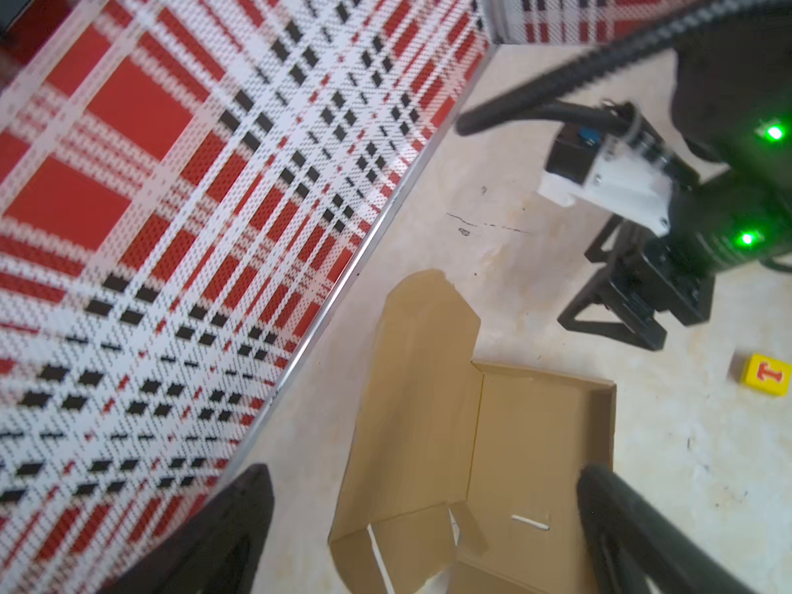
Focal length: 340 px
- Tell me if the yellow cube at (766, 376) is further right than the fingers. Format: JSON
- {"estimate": true}
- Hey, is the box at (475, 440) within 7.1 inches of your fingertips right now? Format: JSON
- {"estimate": false}
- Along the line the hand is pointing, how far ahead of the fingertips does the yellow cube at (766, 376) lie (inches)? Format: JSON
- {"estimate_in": 7.3}
